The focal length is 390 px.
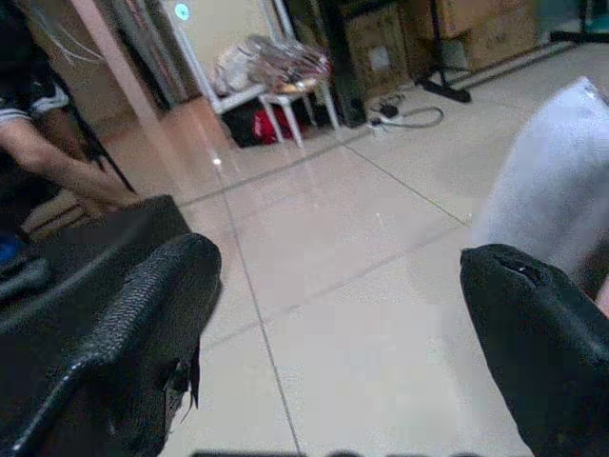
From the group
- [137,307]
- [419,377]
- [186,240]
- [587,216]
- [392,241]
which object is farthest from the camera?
[392,241]

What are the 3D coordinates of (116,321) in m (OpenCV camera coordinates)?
(-0.031, 0.015, 0.061)

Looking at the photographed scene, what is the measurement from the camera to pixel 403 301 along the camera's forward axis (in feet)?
2.886

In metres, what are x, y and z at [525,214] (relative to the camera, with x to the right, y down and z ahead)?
(0.326, -0.020, 0.588)

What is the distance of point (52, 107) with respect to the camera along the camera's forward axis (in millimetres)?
1216

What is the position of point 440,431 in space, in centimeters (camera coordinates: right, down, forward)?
(21.2, 33.3, 63.3)

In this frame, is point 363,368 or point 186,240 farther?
point 363,368

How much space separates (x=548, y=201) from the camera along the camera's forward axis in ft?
1.794

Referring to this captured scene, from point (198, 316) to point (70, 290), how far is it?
2.775 ft

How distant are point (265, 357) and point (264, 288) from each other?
23.8 centimetres

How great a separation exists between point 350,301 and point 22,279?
69.4 cm

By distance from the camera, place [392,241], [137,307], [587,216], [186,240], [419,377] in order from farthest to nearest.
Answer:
[392,241] > [419,377] > [587,216] > [186,240] > [137,307]

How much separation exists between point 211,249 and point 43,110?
1.407 meters

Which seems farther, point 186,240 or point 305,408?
point 305,408

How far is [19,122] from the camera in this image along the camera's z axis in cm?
109.6

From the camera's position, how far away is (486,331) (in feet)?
0.294

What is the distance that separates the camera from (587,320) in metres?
0.064

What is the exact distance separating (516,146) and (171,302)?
707 millimetres

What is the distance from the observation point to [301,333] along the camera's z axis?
906 millimetres

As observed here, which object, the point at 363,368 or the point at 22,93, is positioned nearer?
the point at 363,368

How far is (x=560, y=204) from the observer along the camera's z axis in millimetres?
530

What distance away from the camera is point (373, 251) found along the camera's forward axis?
3.448 feet

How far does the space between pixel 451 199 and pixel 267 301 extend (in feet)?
1.946
